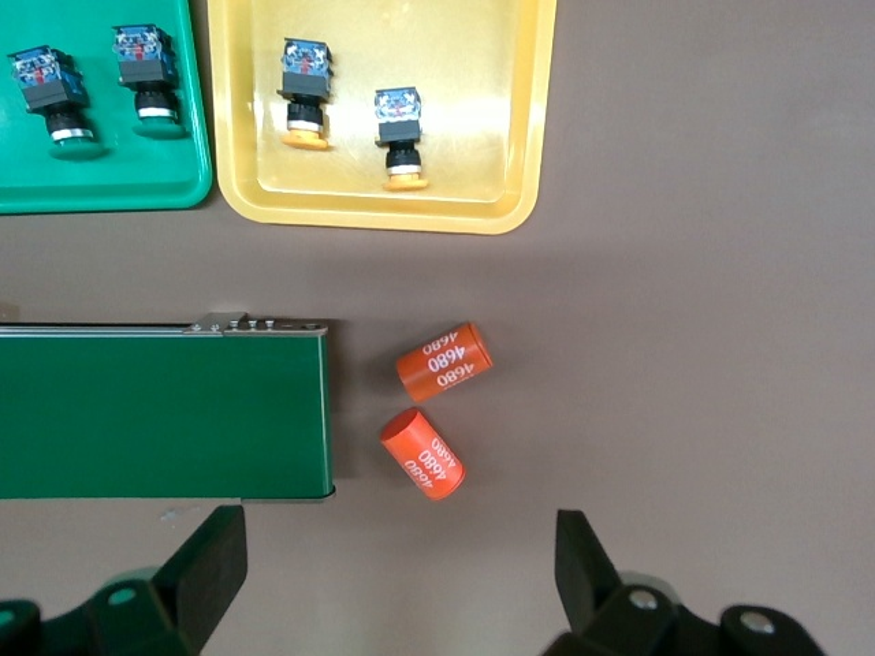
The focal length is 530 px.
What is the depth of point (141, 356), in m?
0.428
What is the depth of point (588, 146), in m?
0.461
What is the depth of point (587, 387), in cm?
52.6
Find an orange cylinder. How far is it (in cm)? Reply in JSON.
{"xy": [408, 438], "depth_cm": 49.0}
